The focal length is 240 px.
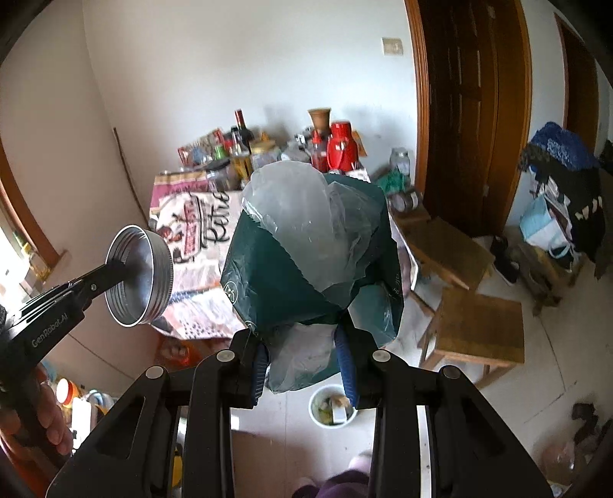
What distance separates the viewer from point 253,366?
7.8cm

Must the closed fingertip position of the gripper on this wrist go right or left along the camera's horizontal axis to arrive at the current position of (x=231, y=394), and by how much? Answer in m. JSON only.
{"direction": "left", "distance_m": 0.023}

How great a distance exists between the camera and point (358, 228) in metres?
0.102

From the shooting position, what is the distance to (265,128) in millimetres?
915

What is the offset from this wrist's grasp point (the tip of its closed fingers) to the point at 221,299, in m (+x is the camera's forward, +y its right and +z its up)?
(0.355, -0.171, -0.063)

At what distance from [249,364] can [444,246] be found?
0.932 m

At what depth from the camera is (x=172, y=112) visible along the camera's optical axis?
2.682 feet

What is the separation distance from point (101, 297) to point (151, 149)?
29.37 inches

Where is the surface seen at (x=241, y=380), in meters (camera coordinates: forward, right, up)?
(0.070, -0.020, -0.043)

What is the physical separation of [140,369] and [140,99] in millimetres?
1317

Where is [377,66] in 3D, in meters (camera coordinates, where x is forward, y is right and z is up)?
(0.711, 0.321, 0.775)

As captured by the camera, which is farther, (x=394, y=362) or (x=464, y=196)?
(x=464, y=196)

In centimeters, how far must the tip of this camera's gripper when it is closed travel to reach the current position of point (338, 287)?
4.2

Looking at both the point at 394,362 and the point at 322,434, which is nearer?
the point at 394,362

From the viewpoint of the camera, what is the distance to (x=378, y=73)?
0.734m

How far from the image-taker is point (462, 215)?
5.447 feet

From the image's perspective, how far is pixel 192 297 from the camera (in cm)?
48.5

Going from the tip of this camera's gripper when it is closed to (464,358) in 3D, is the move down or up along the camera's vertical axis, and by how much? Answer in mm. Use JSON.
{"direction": "down", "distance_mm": 269}

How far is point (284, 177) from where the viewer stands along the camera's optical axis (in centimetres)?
9.9

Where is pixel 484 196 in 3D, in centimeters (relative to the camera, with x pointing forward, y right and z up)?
(133.6, 139.4, 42.7)

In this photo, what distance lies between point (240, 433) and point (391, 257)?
1084mm

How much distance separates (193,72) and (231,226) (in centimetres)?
73.9

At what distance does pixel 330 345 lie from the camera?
4.13 inches

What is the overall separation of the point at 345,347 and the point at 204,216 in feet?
2.407

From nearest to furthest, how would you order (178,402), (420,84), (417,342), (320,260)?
1. (178,402)
2. (320,260)
3. (420,84)
4. (417,342)

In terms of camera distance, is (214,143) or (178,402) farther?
(214,143)

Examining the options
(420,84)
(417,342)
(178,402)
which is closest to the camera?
(178,402)
